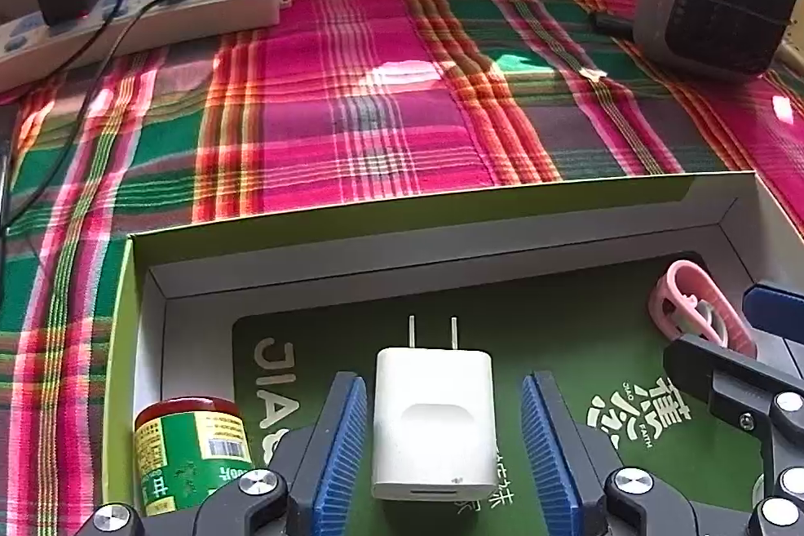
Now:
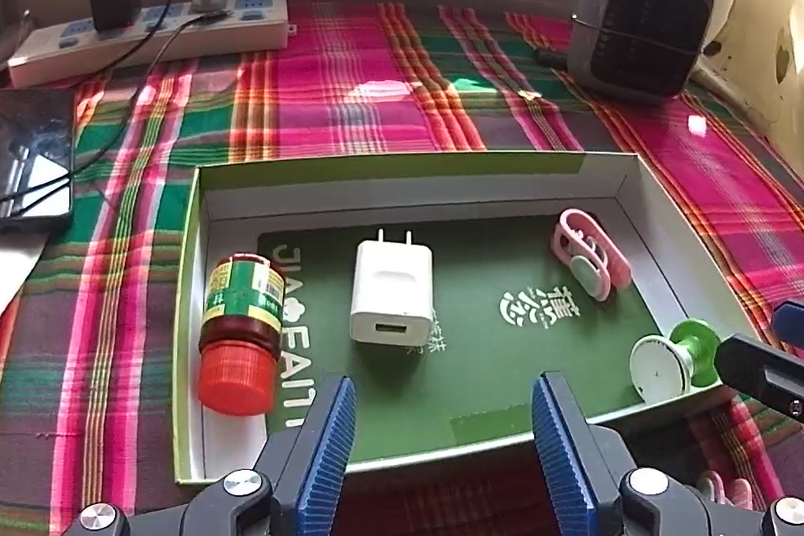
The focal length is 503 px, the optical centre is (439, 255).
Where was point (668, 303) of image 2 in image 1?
hidden
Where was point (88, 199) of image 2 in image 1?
[20, 263]
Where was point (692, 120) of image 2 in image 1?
[777, 102]
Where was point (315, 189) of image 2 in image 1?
[310, 252]
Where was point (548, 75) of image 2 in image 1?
[610, 46]
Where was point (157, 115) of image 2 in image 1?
[110, 130]
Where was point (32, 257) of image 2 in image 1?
out of view
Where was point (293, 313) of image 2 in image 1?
hidden
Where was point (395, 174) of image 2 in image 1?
[429, 222]
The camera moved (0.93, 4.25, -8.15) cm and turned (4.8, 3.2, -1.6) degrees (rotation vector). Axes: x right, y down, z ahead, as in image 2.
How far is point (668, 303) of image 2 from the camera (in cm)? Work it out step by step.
Same point in image 1: hidden, so can't triangulate
Depth by eye ≈ 24.7 cm
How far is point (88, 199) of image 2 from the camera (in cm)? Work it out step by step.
Same point in image 1: (20, 263)
Lens distortion: too large to triangulate
Depth by eye ≈ 23.0 cm
